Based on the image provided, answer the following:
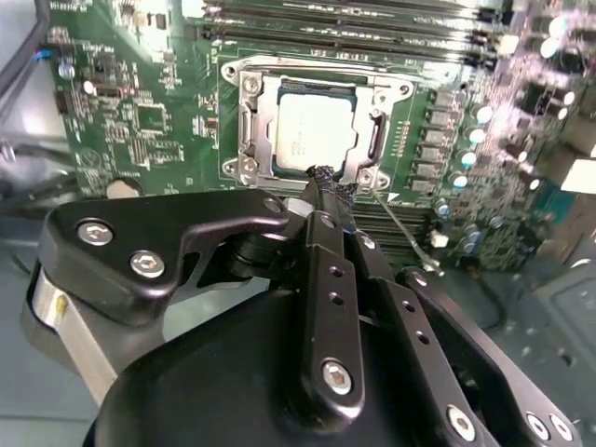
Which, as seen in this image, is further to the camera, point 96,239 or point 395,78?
point 395,78

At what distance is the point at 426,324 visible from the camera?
0.291ft

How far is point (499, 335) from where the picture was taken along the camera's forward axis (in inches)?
8.47

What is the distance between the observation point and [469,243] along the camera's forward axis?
0.800 ft

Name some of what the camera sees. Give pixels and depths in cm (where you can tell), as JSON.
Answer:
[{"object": "cpu cover", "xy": [377, 131], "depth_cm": 20.8}, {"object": "thin wire lever", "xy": [413, 242]}, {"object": "green board", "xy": [141, 113], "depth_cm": 20.8}]

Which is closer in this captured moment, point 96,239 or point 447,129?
point 96,239

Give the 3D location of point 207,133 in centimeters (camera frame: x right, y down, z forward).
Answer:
(-5.2, -5.1, 21.4)

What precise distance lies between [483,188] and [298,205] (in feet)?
0.50

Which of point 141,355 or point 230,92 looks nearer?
point 141,355

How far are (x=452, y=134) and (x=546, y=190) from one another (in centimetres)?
7.4

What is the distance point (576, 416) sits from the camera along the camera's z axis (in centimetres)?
16.9

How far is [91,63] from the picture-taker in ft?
0.64

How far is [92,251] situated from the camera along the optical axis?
0.07 m

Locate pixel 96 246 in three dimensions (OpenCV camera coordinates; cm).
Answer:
(-3.7, 0.5, 6.9)

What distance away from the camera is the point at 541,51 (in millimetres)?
182

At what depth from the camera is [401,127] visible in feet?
0.69

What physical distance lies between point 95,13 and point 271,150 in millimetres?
110

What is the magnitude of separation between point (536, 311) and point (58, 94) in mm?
292
